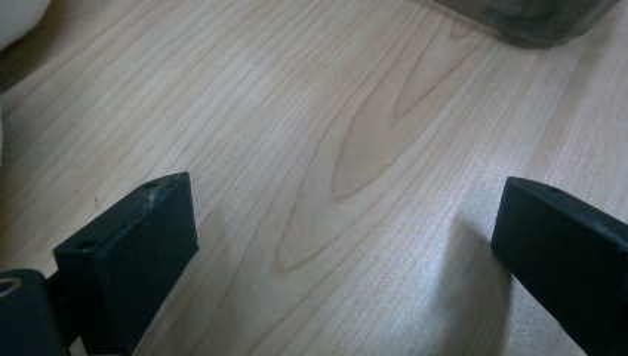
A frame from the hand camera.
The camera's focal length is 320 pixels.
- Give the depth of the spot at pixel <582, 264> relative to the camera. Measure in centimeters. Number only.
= 6.3
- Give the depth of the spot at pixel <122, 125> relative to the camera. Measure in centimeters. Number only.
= 11.5
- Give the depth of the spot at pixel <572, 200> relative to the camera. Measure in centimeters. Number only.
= 7.1
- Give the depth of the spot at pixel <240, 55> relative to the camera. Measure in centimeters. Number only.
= 12.9
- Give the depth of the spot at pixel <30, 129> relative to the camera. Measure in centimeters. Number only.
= 11.4
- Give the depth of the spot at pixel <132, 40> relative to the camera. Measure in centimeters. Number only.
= 13.2
